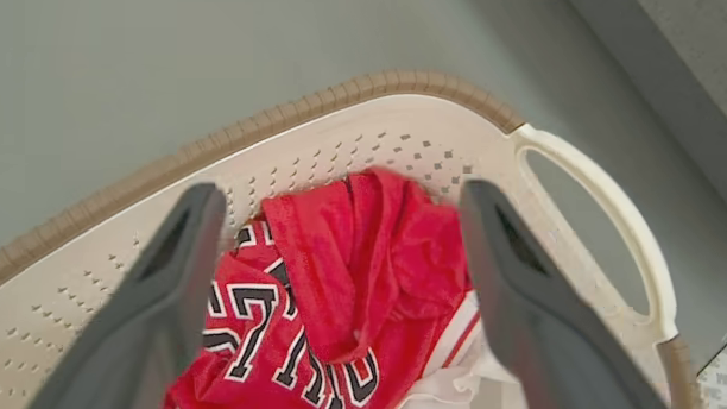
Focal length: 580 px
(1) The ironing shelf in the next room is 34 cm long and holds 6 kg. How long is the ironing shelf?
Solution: The ironing shelf is 34 cm long.
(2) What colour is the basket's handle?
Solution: Cream or off-white
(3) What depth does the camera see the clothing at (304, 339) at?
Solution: around 12.4 in
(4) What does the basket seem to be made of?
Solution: Plastic
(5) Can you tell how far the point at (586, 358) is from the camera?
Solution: around 2.8 in
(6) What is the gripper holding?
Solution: It doesn't appear to be holding anything; its fingers are open over the basket.
